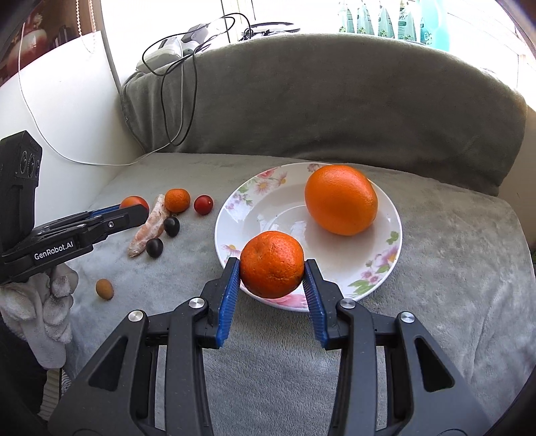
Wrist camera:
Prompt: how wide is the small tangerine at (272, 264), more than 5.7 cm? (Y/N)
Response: N

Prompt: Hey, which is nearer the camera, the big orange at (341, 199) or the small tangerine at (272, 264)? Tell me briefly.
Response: The small tangerine, I think.

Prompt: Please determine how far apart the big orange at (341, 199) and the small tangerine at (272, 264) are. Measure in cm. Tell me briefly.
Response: 9 cm

